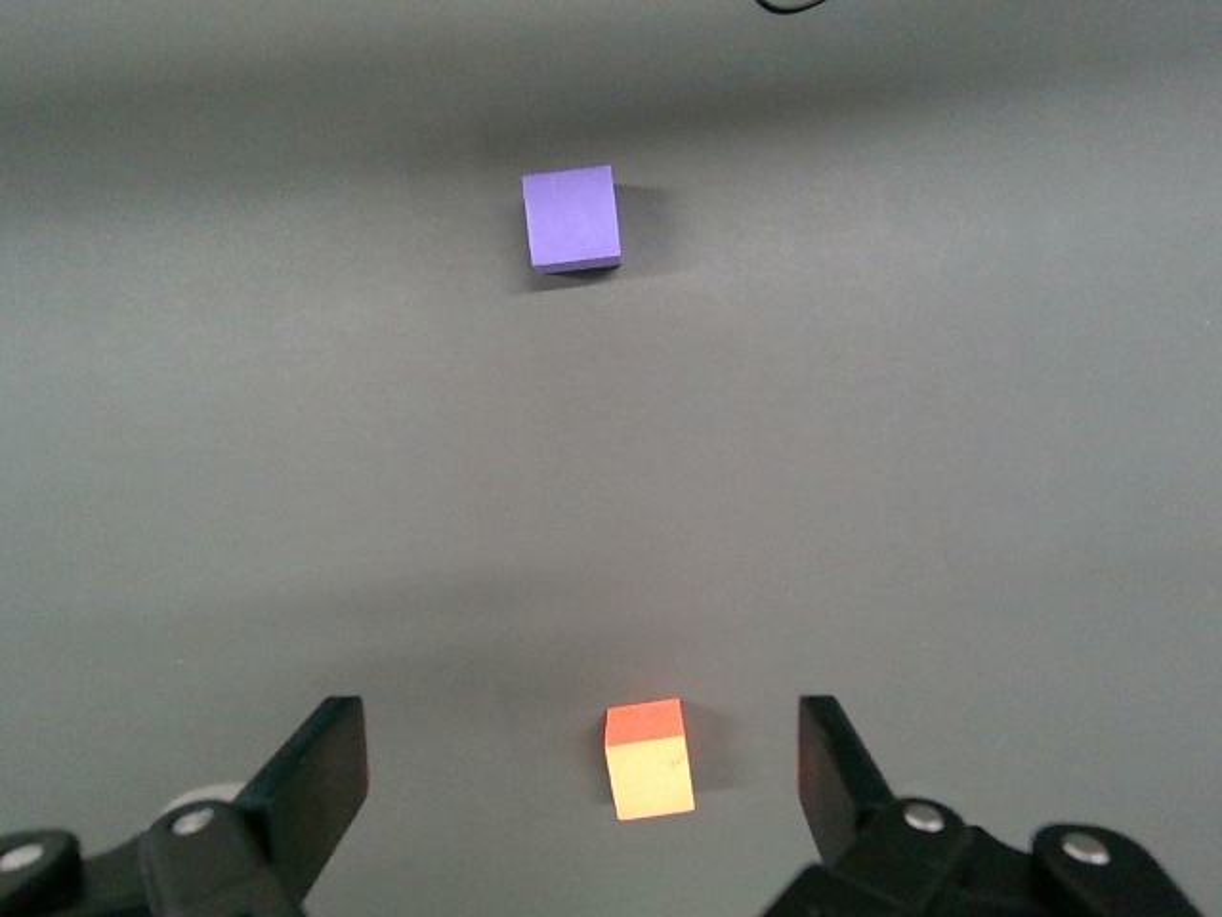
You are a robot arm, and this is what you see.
Prompt: Does a 5 in opening suffice to grasp the purple block at (569, 205) across its width? Write 1 for yes and 0 for no.
Response: 1

